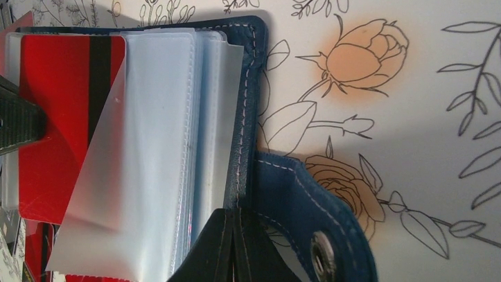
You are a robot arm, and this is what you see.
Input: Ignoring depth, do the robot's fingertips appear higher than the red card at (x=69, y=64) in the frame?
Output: No.
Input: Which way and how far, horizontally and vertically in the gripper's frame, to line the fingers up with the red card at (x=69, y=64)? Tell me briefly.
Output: Move 7.5cm left and 3.7cm up.
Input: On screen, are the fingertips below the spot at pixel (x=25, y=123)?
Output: Yes.
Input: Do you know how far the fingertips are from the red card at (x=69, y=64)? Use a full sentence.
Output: From the fingertips, the distance to the red card at (x=69, y=64) comes to 10.0cm.
